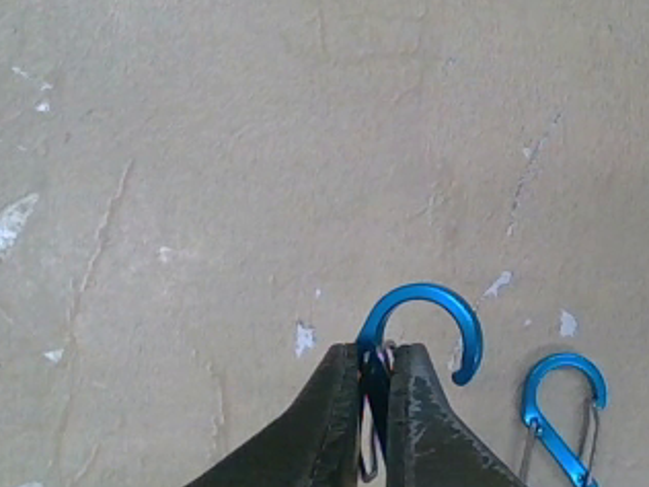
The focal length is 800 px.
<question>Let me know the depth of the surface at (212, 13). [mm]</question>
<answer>~217 millimeters</answer>
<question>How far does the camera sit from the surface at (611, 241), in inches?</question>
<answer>~8.4 inches</answer>
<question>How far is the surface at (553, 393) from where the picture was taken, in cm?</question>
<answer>~21.1 centimeters</answer>
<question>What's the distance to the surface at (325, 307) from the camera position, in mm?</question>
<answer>~215 millimeters</answer>
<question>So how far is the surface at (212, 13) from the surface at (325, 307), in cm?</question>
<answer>~8.4 centimeters</answer>
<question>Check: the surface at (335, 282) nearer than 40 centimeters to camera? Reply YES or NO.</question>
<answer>YES</answer>
